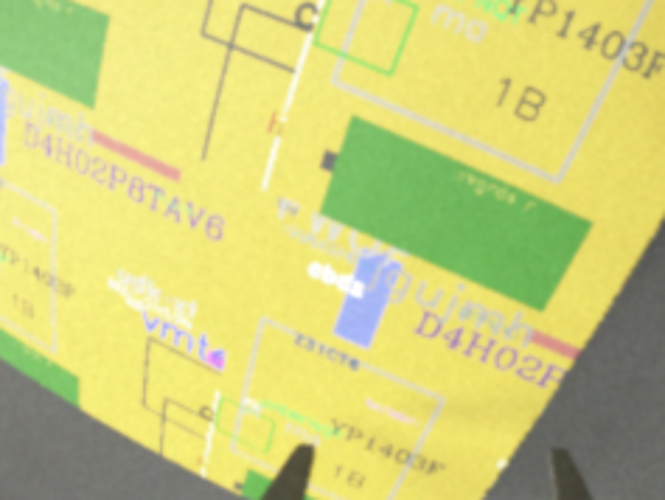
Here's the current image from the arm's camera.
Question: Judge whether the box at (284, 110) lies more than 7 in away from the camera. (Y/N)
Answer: N

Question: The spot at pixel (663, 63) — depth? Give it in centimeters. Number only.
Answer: 10.0

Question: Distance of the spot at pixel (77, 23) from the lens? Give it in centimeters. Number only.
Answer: 13.9

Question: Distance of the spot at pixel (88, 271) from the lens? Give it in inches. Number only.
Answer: 6.8

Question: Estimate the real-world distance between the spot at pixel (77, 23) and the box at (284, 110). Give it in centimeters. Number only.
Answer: 5.9

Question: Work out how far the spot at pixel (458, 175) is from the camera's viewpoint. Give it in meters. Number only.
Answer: 0.124

